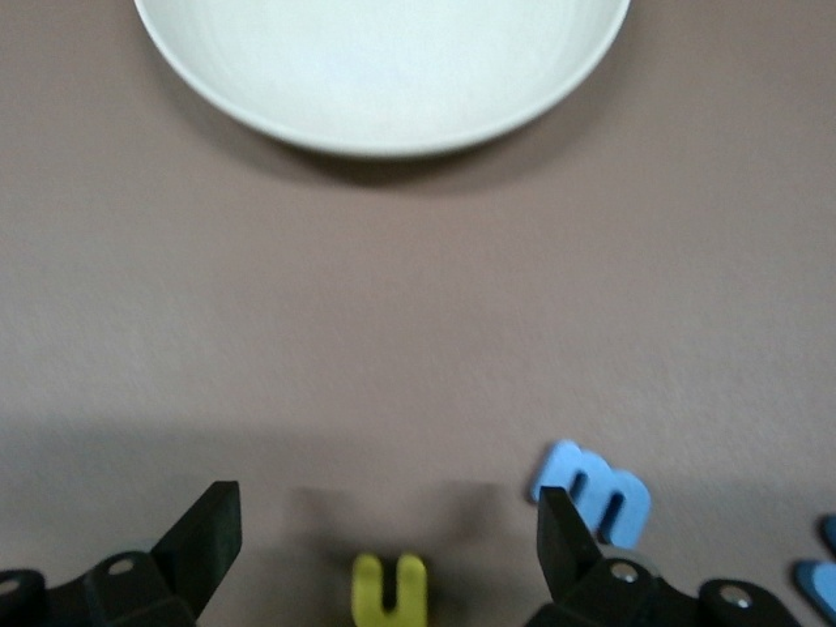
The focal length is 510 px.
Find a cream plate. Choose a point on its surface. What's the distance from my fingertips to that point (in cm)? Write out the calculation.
Where the fingertips would meet: pixel (390, 510), depth ≈ 16.4 cm
Cream plate: pixel (380, 67), depth ≈ 21.0 cm
Forward = object depth − fingertip depth = 21.0 − 16.4 = 4.6 cm
Right of the fingertips ≈ -0.7 cm
Down from the fingertips ≈ -16.7 cm
Total distance = √(forward² + right² + down²) = √(4.6² + (-0.7)² + (-16.7)²) = 17.3 cm
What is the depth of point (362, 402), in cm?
18.2
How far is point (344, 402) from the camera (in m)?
0.182
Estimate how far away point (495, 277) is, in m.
0.194
